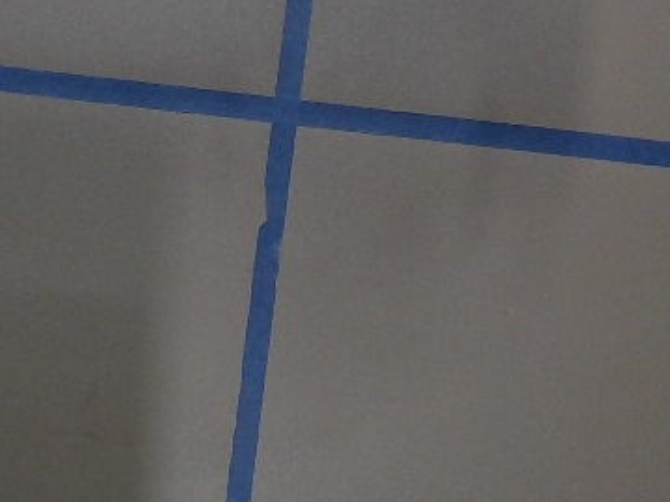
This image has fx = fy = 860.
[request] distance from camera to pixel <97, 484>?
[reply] About 0.34 m.
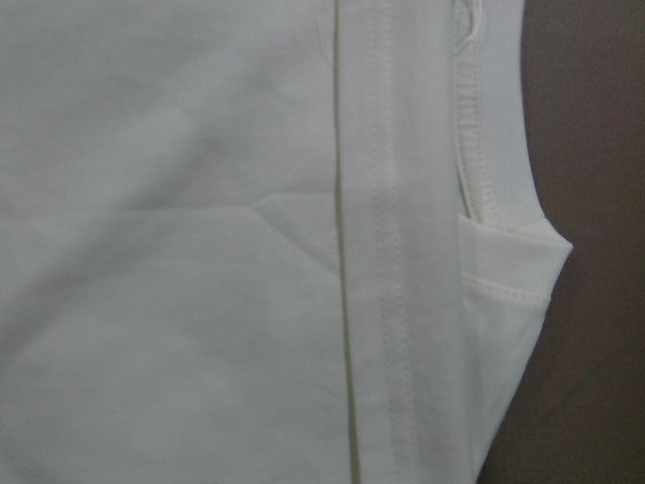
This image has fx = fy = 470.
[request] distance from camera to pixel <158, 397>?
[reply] About 0.16 m.
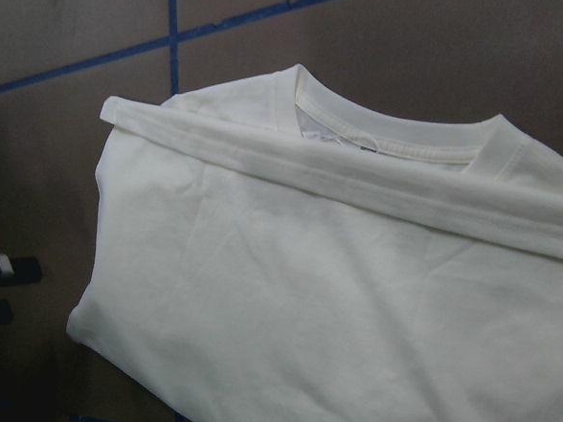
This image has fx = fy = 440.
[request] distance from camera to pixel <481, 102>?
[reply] About 0.32 m.
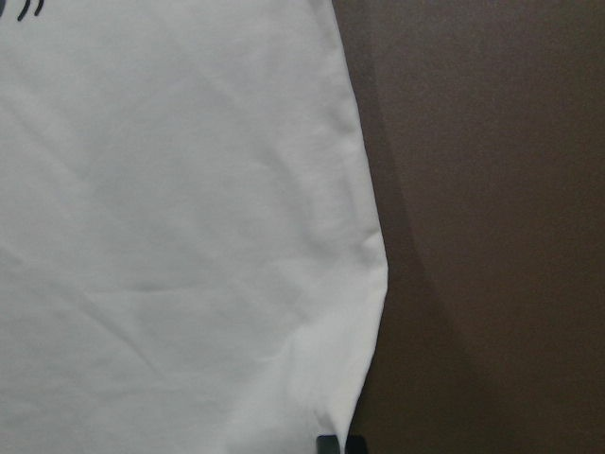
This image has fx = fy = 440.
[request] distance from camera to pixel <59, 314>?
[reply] About 0.22 m.
